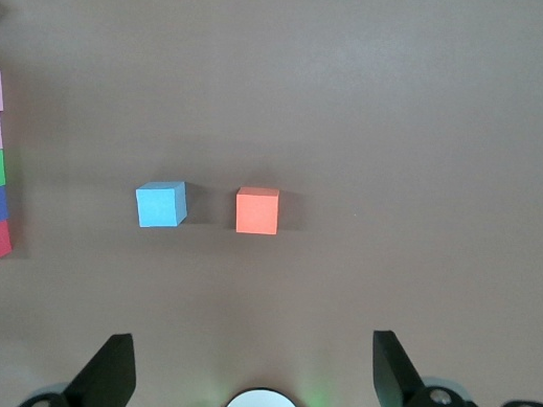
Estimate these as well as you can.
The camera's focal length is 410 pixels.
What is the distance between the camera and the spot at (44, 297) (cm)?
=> 73.4
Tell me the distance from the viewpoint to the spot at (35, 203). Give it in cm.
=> 69.2
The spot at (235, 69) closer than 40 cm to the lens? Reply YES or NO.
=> NO.
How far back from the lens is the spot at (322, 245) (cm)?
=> 68.3
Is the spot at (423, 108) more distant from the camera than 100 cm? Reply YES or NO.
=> NO.
